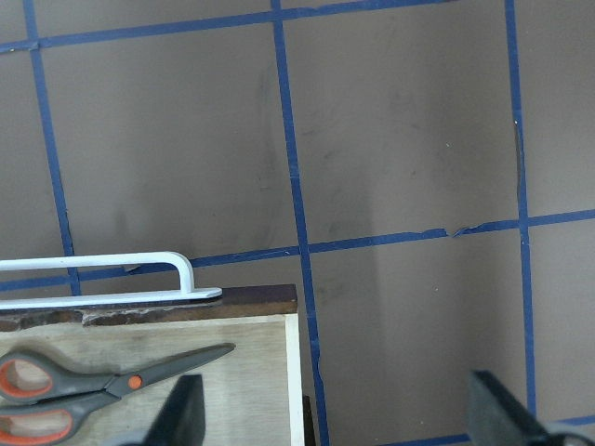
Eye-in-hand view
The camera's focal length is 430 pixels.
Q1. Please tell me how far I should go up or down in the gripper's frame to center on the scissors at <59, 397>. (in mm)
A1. Looks like 90 mm down.

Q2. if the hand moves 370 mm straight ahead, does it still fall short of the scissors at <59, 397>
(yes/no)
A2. no

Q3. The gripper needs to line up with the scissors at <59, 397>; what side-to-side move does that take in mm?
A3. For the scissors at <59, 397>: 196 mm to the left.

